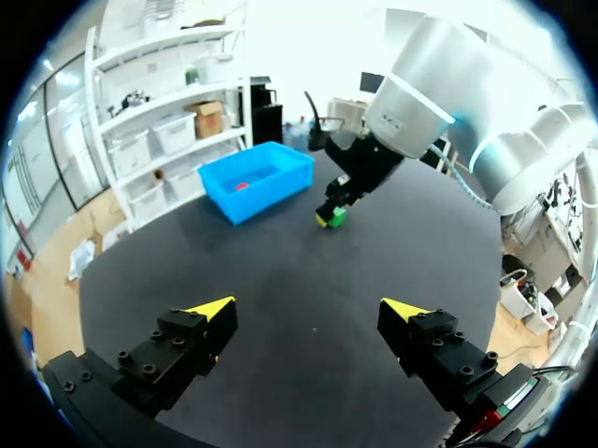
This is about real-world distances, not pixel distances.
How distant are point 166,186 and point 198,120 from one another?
1.793 feet

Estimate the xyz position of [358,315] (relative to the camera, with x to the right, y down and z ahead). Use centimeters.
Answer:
(7.2, 12.5, 25.5)

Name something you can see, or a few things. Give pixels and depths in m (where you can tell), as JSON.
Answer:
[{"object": "blue box", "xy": [271, 189], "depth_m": 0.392}, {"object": "red cube", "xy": [242, 186]}, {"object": "green cube", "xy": [336, 217]}]

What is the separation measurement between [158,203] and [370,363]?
1583 mm

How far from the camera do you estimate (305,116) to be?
225.0 centimetres

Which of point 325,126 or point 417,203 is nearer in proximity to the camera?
point 417,203

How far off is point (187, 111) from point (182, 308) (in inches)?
59.89

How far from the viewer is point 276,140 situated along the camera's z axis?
178.0 cm

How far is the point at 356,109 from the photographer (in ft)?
8.274

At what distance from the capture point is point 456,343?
0.052m

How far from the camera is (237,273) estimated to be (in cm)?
29.3

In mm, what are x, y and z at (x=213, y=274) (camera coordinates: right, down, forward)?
(-151, 74, 286)

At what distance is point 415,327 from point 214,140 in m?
1.534

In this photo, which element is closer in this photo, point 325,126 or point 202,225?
point 202,225

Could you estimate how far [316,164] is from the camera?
57.6cm

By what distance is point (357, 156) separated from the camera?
251mm

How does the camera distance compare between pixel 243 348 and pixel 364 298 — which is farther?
pixel 364 298

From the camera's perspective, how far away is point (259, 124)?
155.3 centimetres
